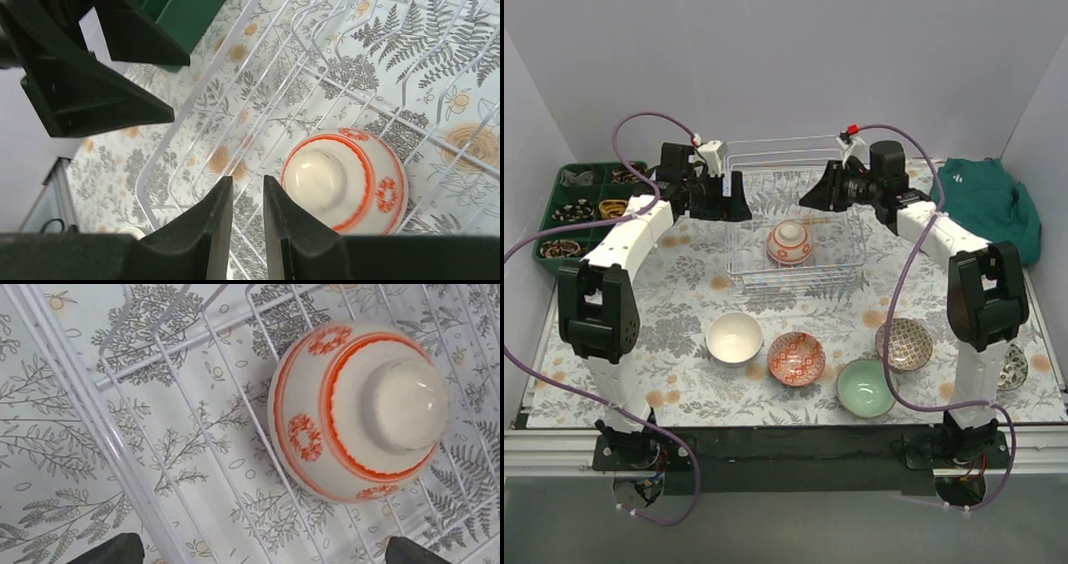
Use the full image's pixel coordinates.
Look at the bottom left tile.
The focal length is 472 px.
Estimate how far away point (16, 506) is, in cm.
25.6
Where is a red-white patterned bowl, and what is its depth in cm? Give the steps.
Position in the image: (361, 414)
Opposite edges: (284, 466), (425, 352)
Size in pixels = √((425 - 284)² + (466 - 352)²) = 181 px
Physical size ≈ 10.0 cm
Depth = focal length · physical size / size in pixels = 472 · 10.0 / 181 = 26.1 cm
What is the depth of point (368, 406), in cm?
23.7
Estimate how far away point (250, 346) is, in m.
0.298
